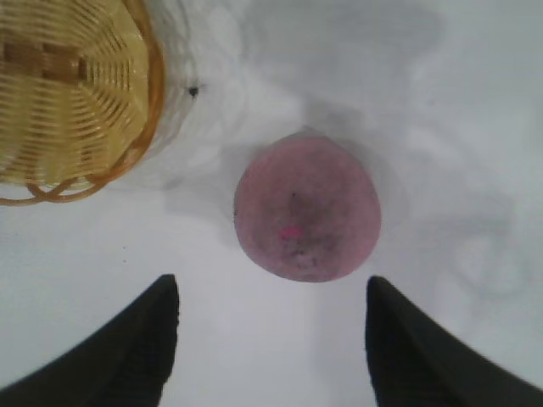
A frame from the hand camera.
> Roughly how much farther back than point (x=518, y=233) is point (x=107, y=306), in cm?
about 5.0 cm
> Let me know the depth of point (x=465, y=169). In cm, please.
about 19.0 cm
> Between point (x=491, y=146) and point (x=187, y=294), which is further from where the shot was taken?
point (x=187, y=294)
